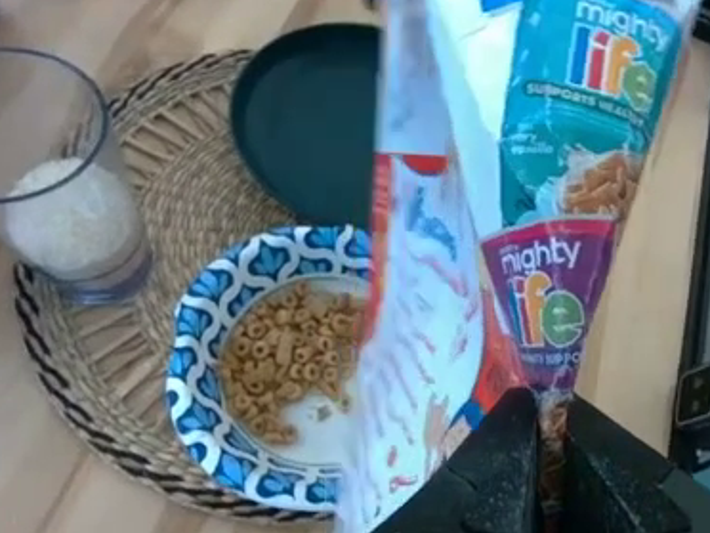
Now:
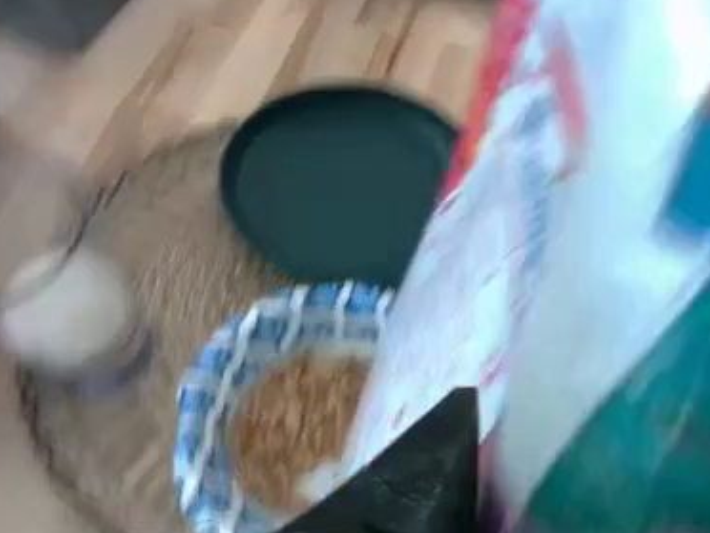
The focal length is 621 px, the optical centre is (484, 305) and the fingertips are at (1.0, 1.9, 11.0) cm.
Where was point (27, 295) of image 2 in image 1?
[45, 195]
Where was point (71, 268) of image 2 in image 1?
[86, 173]
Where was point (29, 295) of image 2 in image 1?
[47, 195]
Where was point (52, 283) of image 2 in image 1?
[70, 187]
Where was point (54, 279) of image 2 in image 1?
[72, 184]
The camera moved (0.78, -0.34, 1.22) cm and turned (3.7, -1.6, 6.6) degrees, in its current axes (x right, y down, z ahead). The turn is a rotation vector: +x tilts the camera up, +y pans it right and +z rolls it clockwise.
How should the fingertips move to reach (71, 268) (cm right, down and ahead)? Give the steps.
Same point in image 1: (86, 173)
Lens distortion: small
Without the rotation = (86, 173) rotated by (-3.7, 1.6, -6.6) degrees = (104, 260)
Disparity in x = 104 - 71 = 33 px
Pixels from centre = 104 - 484 = -380 px
Depth = (focal length · move right - pixels from centre · move ahead) / disparity = (621 · 0.78 - (-380) · 1.22) / 33 = (484.38 - (-463.6)) / 33 = 947.98 / 33 = 28.7 cm
Right of the camera ≈ -19.4 cm
Down from the camera ≈ -1.8 cm
Offset = (right, down, depth) - fingertips = (-19.4, -1.8, 28.7) - (1.0, 1.9, 11.0) = (-20.4, -3.7, 17.7) cm
Between the fingers? no
